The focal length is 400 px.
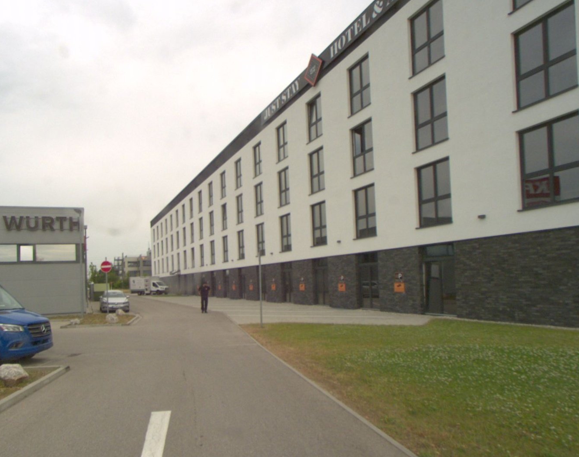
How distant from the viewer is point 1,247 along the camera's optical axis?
66.7 feet

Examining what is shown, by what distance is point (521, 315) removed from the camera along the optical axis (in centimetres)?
1391

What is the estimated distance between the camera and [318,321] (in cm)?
1657

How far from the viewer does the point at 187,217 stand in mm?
52342

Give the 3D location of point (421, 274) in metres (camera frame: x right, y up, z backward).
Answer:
(5.24, -1.98, -17.57)

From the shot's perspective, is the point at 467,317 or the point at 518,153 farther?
the point at 467,317

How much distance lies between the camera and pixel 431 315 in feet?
56.2

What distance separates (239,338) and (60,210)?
53.2 ft

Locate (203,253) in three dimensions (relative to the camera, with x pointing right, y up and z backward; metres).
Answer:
(-10.53, -3.02, -46.40)

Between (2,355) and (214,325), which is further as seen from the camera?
(214,325)

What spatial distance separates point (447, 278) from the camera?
55.8 feet

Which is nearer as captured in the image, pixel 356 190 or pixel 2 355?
pixel 2 355

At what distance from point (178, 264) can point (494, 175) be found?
48694 mm

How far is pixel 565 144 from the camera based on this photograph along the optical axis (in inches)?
541

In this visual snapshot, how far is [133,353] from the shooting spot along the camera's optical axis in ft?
34.2

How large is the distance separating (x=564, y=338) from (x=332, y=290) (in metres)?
12.3

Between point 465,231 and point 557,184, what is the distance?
302cm

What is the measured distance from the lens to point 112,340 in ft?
41.7

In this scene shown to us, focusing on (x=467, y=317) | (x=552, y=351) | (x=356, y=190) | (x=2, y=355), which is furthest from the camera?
(x=356, y=190)

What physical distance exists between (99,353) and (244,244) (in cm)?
2350

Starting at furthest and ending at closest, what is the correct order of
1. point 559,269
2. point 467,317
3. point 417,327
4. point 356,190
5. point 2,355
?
point 356,190 > point 467,317 > point 417,327 > point 559,269 > point 2,355

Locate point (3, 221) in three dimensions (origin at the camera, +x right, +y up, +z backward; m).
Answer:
(-16.60, 0.52, -20.50)

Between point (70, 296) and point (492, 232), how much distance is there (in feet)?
70.1
